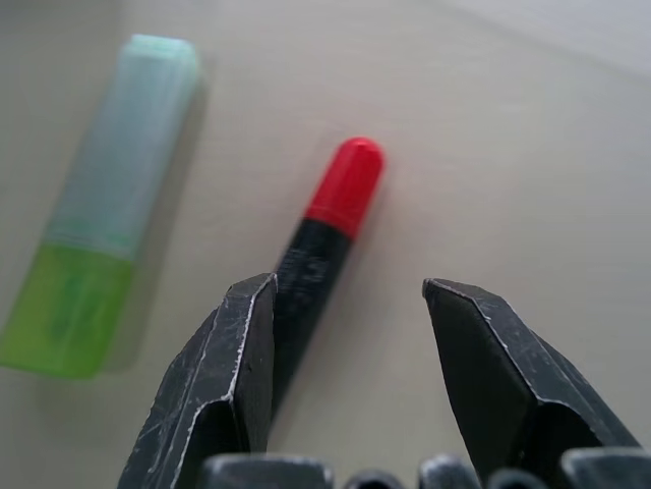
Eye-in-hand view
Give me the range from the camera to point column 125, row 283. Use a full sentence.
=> Seen from the camera, point column 125, row 283 lies at a depth of 4.8 inches.
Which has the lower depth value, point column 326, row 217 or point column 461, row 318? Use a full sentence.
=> Between point column 461, row 318 and point column 326, row 217, the nearer to the camera turns out to be point column 461, row 318.
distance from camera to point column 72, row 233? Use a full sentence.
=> Point column 72, row 233 sits 4.7 inches from the camera.
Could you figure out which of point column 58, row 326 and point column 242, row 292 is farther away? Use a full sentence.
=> Of point column 58, row 326 and point column 242, row 292, the more remote from the camera is point column 58, row 326.
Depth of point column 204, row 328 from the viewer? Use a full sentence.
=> Measured from the camera, point column 204, row 328 is 2.7 inches away.
